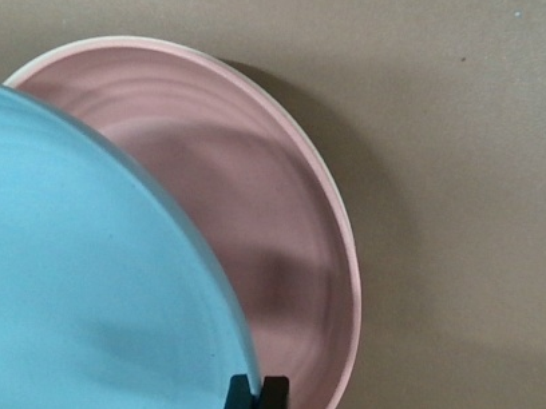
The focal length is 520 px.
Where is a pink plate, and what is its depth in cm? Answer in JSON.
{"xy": [233, 158], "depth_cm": 21.2}
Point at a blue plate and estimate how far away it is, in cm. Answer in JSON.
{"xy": [55, 321], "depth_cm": 19.2}
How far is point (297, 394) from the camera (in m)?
0.222
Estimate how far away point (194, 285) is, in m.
0.165
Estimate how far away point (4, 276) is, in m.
0.190
